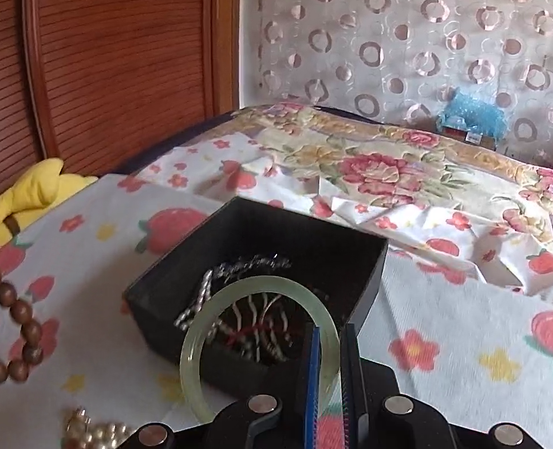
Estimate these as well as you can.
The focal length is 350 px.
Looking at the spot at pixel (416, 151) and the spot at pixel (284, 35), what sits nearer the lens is the spot at pixel (416, 151).
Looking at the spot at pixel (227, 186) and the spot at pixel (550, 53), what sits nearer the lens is the spot at pixel (227, 186).
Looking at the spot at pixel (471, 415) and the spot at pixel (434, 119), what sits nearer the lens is the spot at pixel (471, 415).
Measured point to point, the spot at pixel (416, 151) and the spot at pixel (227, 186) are 2.4 feet apart.
